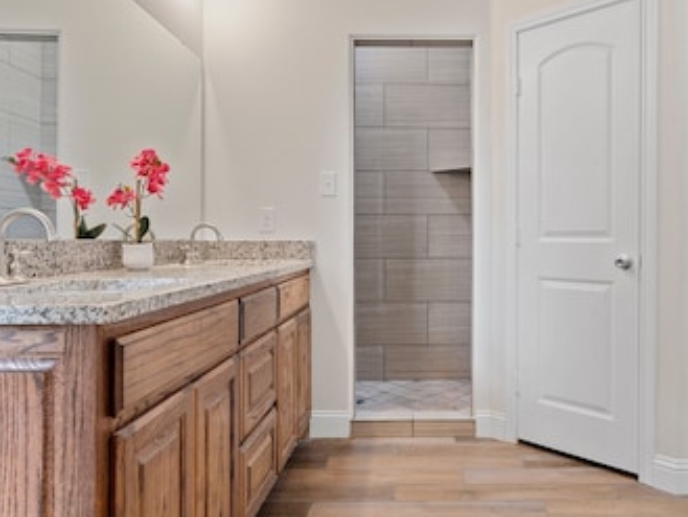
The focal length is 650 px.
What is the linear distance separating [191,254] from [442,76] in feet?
6.53

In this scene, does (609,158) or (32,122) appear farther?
(609,158)

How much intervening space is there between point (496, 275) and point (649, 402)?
2.85 ft

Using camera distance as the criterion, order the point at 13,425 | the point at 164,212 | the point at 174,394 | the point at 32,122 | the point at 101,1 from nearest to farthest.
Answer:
1. the point at 13,425
2. the point at 174,394
3. the point at 32,122
4. the point at 101,1
5. the point at 164,212

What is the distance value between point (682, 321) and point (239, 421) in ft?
5.30

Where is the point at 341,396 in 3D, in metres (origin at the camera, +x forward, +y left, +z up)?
(3.07, 0.00, -0.65)

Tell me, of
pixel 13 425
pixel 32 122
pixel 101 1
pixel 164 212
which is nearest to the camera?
pixel 13 425

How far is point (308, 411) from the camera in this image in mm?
2935

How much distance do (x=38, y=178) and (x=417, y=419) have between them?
6.45ft

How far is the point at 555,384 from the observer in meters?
2.72

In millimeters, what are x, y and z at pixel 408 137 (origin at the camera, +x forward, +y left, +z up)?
(4024, -419, 763)

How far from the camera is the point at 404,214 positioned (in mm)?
4043

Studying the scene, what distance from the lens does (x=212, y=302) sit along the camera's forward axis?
159 cm

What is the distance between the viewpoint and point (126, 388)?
1115 millimetres

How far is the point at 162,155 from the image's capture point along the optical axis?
2.63 metres

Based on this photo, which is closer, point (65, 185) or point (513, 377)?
point (65, 185)

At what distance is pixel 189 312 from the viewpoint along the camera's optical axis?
4.69 feet

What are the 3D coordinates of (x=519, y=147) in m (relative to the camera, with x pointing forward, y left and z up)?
(2.81, -0.79, 0.50)

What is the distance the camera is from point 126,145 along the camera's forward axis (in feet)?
7.68

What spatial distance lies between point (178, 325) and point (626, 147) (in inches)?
73.8

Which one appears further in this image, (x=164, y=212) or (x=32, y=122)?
(x=164, y=212)

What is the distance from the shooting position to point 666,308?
2.30 metres

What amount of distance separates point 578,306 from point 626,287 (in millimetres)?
241
